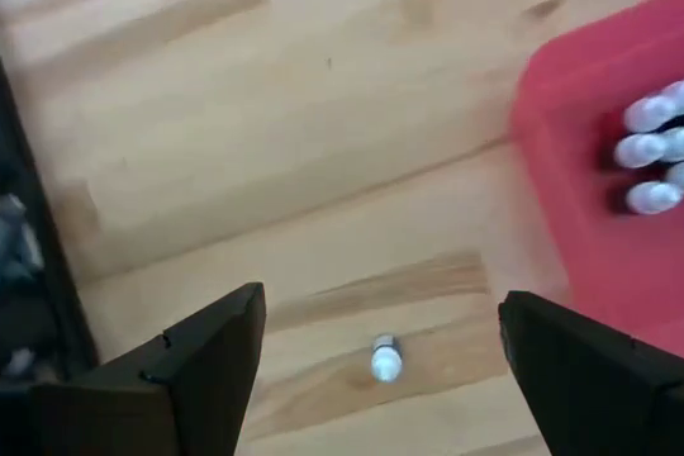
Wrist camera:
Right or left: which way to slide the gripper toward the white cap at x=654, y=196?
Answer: right
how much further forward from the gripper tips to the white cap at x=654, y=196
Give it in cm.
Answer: ~12.0cm
